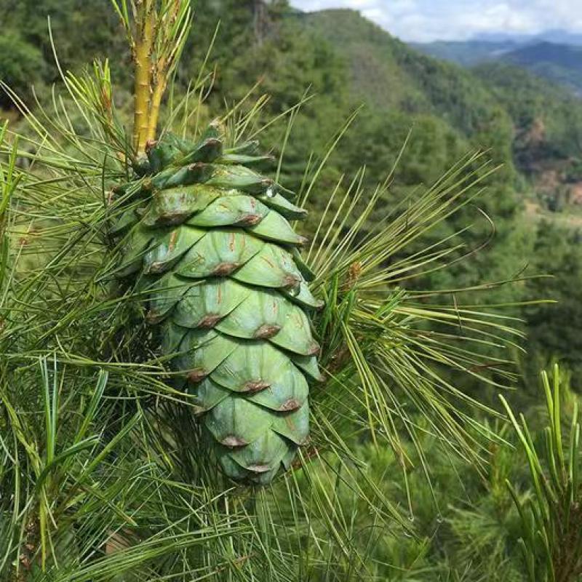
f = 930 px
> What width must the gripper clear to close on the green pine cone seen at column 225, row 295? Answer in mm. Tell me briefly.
76 millimeters or so.
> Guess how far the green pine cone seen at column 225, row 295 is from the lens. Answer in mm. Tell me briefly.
419 millimeters or so.
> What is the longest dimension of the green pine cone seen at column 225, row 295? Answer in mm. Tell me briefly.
Looks like 155 millimeters.
